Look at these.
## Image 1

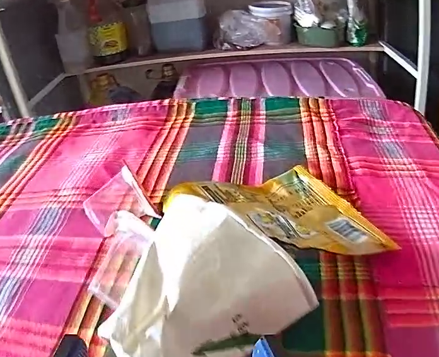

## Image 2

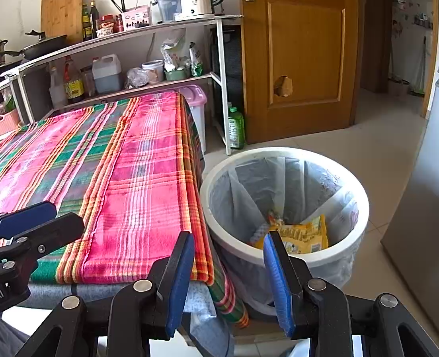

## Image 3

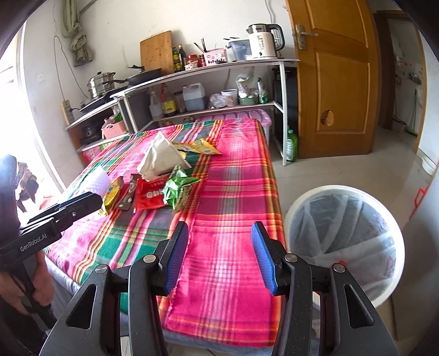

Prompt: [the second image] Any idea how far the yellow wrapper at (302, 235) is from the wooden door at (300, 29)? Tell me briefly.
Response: Somewhere around 46.1 inches.

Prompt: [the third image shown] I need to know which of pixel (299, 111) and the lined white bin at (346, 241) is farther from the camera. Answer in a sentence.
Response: Pixel (299, 111) is more distant.

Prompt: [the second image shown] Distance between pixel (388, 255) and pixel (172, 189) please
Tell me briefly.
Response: Roughly 32.4 inches in a straight line.

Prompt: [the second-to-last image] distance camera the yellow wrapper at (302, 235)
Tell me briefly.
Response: About 14.9 inches from the camera.

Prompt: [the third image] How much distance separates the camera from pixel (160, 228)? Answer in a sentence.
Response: The depth is 8.7 inches.

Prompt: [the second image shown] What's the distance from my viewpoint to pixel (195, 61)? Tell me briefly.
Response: Looks like 49.7 inches.

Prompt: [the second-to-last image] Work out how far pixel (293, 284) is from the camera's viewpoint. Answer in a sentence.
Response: The depth is 3.1 inches.

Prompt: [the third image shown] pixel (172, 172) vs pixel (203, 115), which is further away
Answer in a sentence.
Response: Pixel (203, 115) is deeper.

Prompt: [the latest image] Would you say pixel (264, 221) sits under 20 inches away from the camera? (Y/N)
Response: Y

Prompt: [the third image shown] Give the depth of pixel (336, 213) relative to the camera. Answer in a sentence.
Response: It's roughly 11.5 inches from the lens.

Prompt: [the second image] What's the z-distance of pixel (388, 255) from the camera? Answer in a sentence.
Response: Its depth is about 27.4 inches.

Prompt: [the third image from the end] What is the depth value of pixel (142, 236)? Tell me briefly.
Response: Approximately 7.7 inches.

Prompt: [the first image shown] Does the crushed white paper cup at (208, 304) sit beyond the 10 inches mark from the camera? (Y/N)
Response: N

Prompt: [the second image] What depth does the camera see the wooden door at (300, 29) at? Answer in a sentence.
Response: It's roughly 42.7 inches from the lens.

